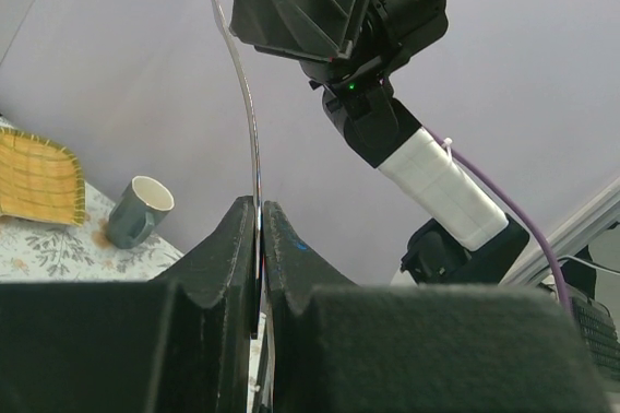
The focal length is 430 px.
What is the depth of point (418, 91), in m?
0.735
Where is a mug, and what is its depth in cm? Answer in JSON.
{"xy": [145, 202], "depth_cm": 68.7}
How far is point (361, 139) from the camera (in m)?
0.375
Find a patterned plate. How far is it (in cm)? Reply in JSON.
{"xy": [34, 175], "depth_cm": 72.8}
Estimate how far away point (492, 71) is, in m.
0.711
